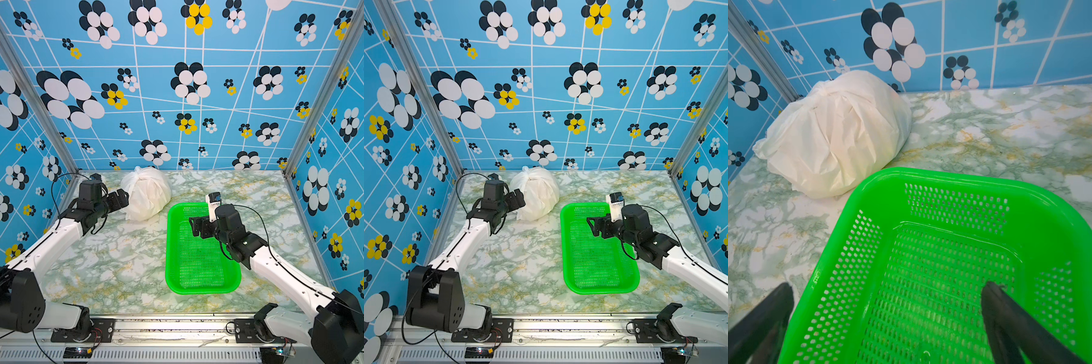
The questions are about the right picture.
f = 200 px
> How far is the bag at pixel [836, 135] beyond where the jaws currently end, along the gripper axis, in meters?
0.286
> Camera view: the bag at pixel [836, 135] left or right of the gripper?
left
